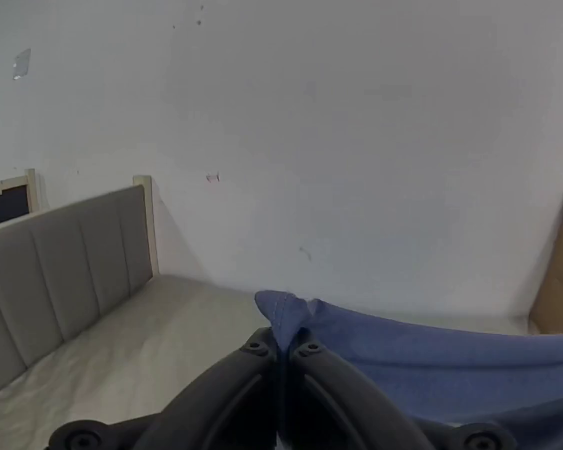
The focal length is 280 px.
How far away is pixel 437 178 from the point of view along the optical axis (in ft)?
2.53

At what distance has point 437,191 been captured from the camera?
0.78m

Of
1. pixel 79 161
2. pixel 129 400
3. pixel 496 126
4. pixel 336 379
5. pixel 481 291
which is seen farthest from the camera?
pixel 79 161

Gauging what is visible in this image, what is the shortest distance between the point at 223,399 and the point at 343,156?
81.8 centimetres

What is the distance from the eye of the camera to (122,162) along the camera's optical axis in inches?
39.40

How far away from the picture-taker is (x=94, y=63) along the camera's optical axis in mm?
908

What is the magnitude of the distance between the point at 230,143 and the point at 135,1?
76.0 centimetres

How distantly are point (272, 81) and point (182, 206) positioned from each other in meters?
0.54

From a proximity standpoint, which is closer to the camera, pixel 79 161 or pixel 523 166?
pixel 523 166

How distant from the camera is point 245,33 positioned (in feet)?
2.51

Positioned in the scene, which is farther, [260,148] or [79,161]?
[79,161]

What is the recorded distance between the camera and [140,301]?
2.869 feet

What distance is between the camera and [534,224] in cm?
72.2

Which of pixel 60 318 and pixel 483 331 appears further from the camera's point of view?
pixel 483 331

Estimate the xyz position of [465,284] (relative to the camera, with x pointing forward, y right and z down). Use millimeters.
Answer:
(841, 637, 216)

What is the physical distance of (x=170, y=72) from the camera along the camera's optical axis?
0.85m

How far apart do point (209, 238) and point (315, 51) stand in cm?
72.2

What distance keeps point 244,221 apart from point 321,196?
273mm

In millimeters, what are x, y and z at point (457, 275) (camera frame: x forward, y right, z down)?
(838, 597, 178)

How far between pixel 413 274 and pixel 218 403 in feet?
3.06

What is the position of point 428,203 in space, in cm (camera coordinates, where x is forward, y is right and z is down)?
(79.8, 45.2, -6.2)

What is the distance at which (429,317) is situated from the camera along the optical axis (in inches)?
34.20

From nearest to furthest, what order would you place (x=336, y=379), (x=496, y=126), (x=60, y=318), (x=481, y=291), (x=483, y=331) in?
(x=336, y=379), (x=60, y=318), (x=496, y=126), (x=483, y=331), (x=481, y=291)
